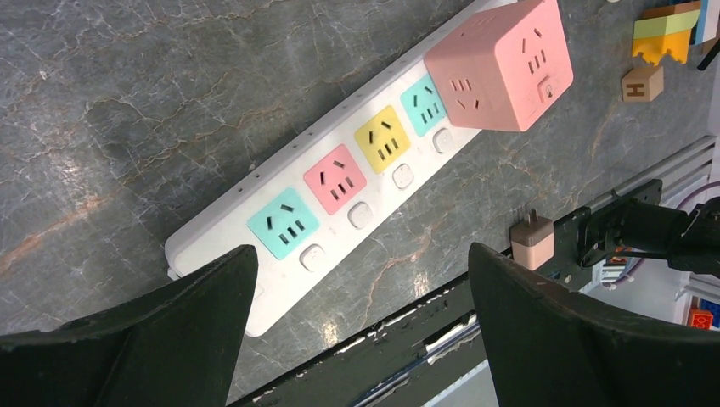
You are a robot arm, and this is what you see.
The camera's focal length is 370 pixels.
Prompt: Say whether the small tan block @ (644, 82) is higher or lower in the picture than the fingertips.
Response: higher

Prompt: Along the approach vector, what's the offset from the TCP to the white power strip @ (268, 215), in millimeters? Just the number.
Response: 50

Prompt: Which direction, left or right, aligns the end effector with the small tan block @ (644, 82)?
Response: right

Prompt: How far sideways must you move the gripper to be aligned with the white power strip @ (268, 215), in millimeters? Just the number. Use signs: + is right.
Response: -54

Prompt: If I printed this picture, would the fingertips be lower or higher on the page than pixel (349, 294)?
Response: higher

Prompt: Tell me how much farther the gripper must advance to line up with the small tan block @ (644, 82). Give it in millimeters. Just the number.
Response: 288

